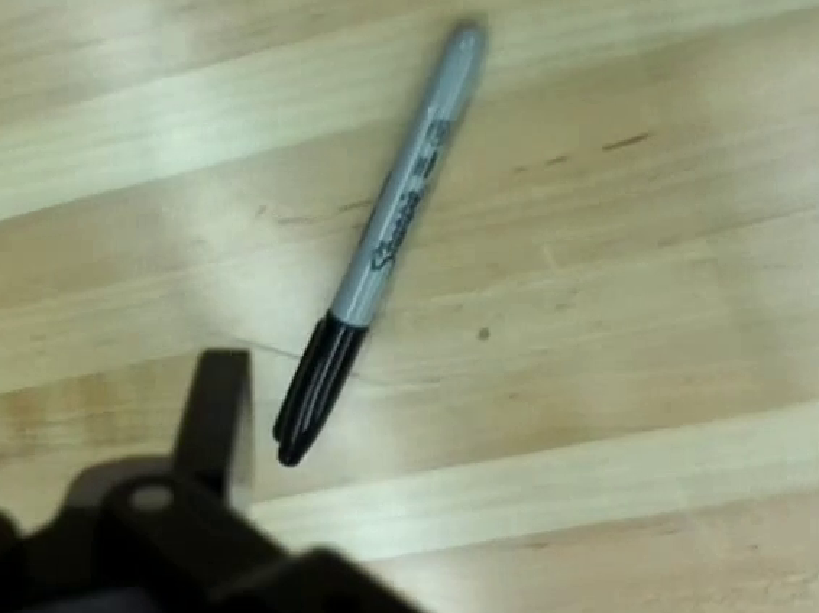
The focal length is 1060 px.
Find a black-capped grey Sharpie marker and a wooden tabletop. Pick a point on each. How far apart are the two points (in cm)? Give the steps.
Black-capped grey Sharpie marker: at (384, 237), depth ≈ 28.2 cm
Wooden tabletop: at (798, 232), depth ≈ 27.1 cm
Difference across the image ≈ 10.5 cm
Depth difference = 28.2 − 27.1 = 1.1 cm
Distance = √(difference across the image² + depth difference²) = √(10.5² + 1.1²) = 10.6 cm
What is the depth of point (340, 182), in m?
0.285
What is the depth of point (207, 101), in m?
0.284
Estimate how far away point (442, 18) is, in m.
0.269
